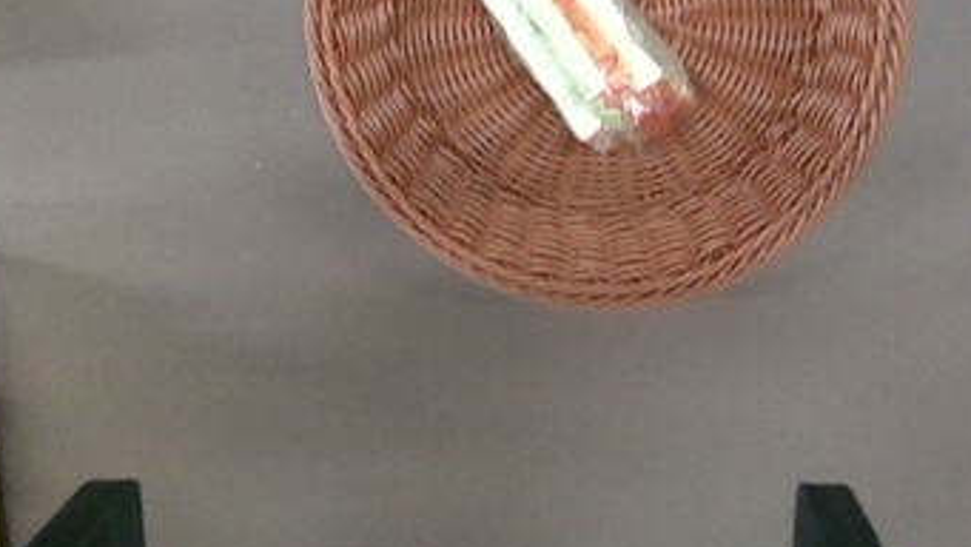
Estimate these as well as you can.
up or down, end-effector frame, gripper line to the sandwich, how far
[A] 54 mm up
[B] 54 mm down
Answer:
A
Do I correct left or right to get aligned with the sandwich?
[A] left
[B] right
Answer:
B
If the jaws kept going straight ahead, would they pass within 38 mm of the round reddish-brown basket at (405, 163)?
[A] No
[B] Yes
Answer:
A
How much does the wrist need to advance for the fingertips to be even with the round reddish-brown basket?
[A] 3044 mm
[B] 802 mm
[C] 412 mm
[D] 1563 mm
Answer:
C
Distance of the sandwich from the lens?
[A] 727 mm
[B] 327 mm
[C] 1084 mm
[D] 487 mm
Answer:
D
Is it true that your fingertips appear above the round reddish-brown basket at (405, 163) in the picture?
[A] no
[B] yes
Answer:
A
